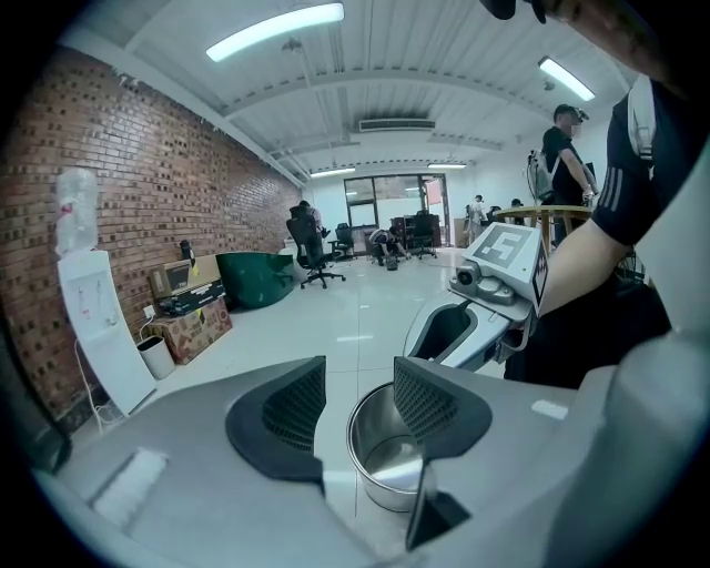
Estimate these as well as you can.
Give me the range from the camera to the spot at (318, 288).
Looks like 228cm.

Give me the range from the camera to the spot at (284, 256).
Looks like 215cm.

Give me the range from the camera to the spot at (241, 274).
Looks like 152cm.

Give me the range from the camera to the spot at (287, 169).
Looks like 351cm.

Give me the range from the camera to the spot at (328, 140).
Looks like 261cm.

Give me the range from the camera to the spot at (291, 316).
Looks like 148cm.

